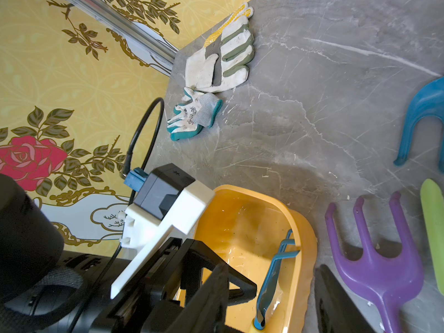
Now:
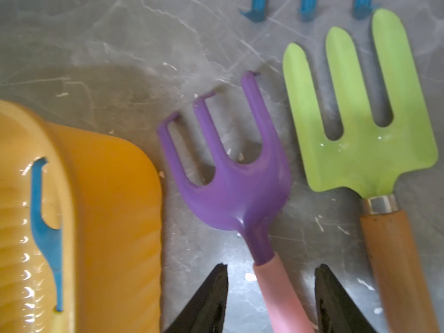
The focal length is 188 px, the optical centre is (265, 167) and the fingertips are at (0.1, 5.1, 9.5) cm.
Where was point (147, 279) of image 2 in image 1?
[304, 309]
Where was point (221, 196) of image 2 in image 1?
[366, 273]
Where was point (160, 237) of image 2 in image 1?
[311, 282]
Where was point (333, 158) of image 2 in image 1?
out of view
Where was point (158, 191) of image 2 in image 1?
[316, 251]
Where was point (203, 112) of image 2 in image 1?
[360, 217]
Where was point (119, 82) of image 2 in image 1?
[299, 177]
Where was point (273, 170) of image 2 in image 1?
[410, 270]
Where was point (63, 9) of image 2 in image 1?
[275, 133]
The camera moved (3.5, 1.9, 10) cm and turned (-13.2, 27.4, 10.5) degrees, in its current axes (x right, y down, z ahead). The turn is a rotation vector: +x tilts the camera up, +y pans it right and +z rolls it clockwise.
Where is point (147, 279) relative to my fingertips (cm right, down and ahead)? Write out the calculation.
Same point in image 1: (304, 309)
Lens distortion: small
Without the rotation = (304, 309) rotated by (13.2, -27.4, -10.5) degrees = (232, 249)
Disparity in x = 232 − 147 = 85 px
Pixels from centre = 232 − 265 = -33 px
Depth = (focal length × move right − pixels from centre × move ahead) / disparity = (188 × 3.5 − (-33) × 10) / 85 = (658 − (-330)) / 85 = 988 / 85 = 11.6 cm
Right of the camera ≈ -7.3 cm
Down from the camera ≈ 6.5 cm
Offset = (right, down, depth) − fingertips = (-7.3, 6.5, 11.6) − (0.1, 5.1, 9.5) = (-7.4, 1.4, 2.1) cm
Between the fingers? no
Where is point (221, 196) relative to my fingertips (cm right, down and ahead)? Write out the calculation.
Same point in image 1: (366, 273)
Lens distortion: small
Without the rotation = (366, 273) rotated by (13.2, -27.4, -10.5) degrees = (274, 204)
Disparity in x = 274 − 221 = 53 px
Pixels from centre = 274 − 265 = 9 px
Depth = (focal length × move right − pixels from centre × move ahead) / disparity = (188 × 3.5 − 9 × 10) / 53 = (658 − 90) / 53 = 568 / 53 = 10.7 cm
Right of the camera ≈ -2.5 cm
Down from the camera ≈ 1.5 cm
Offset = (right, down, depth) − fingertips = (-2.5, 1.5, 10.7) − (0.1, 5.1, 9.5) = (-2.6, -3.6, 1.2) cm
Between the fingers? no
